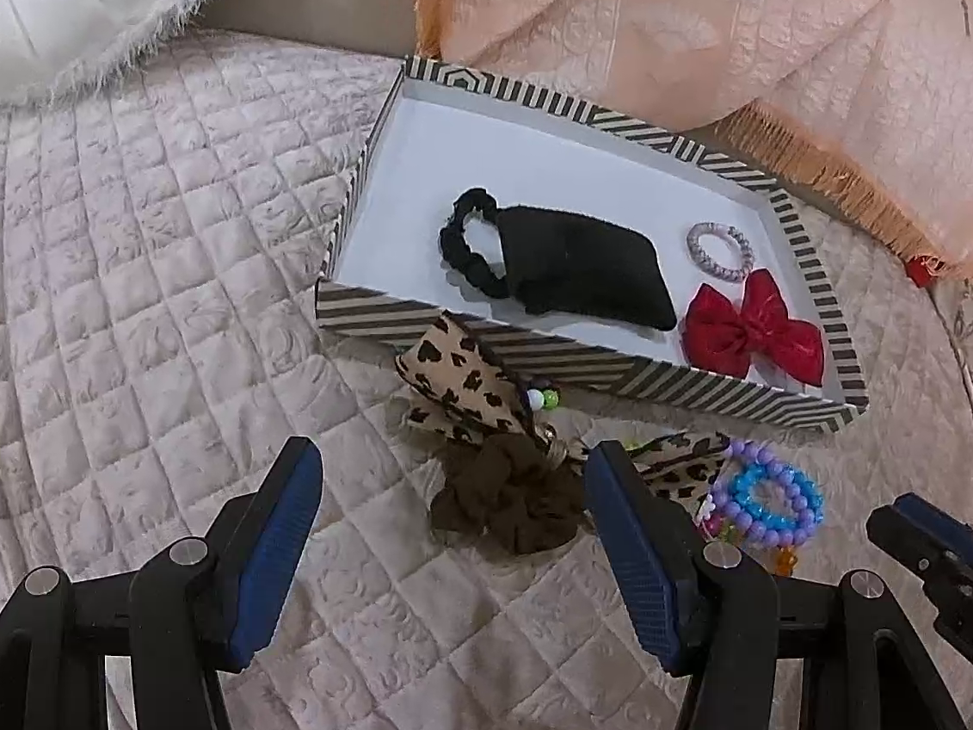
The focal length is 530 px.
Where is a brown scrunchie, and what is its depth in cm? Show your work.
Pixel: (503, 490)
Opposite edges: (497, 540), (530, 437)
Span in the image = √((530 - 497)² + (540 - 437)²) = 108 px
Real span ≈ 4.2 cm
Distance from the camera = focal length × real span / span in the image = 530 × 4.2 / 108 = 20.6 cm
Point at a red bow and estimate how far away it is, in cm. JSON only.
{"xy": [718, 338], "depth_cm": 28.3}
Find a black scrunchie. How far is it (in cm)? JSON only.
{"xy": [460, 256], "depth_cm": 27.3}
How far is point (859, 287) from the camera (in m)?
0.396
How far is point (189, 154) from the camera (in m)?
0.305
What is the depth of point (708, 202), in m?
0.392
